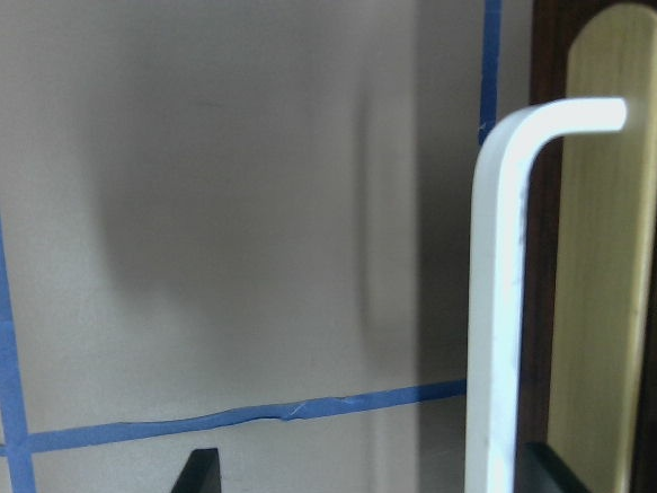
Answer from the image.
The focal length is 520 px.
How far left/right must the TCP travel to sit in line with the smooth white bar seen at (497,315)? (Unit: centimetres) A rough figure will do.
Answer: 3 centimetres right.
